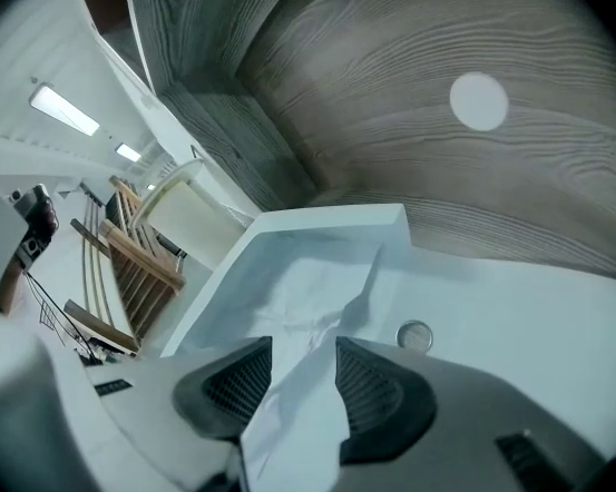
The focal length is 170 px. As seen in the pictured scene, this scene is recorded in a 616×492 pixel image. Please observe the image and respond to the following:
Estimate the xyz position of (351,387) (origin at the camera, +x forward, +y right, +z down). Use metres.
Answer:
(0.080, 0.027, 0.084)

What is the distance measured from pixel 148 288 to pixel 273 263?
2.889 m

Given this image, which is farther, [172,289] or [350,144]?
[172,289]

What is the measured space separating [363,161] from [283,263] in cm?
18.9

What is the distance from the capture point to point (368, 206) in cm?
14.4

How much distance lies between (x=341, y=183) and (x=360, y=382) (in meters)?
0.298

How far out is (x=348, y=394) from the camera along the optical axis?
0.271 feet

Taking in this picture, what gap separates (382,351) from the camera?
0.077 m

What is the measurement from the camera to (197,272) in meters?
1.956

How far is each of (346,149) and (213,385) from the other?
28.3 centimetres

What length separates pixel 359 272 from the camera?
0.553ft

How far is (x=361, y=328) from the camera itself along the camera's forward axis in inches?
5.39

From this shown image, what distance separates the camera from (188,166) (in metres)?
0.735

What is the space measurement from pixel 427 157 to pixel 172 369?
0.261 meters

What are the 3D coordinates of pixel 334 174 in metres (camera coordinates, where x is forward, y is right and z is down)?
(0.293, 0.049, -0.131)

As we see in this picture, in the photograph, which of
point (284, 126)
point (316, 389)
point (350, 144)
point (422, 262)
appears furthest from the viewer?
point (284, 126)

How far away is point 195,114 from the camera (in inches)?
8.00

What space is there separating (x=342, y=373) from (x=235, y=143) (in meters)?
0.347

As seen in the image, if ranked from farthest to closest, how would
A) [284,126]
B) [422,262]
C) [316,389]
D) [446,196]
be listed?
[284,126] → [446,196] → [422,262] → [316,389]

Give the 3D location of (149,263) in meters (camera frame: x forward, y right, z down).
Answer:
(1.557, -1.923, 0.193)

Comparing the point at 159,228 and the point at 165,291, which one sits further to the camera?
the point at 165,291

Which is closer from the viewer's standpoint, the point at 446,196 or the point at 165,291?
the point at 446,196

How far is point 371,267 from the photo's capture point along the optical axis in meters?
0.164
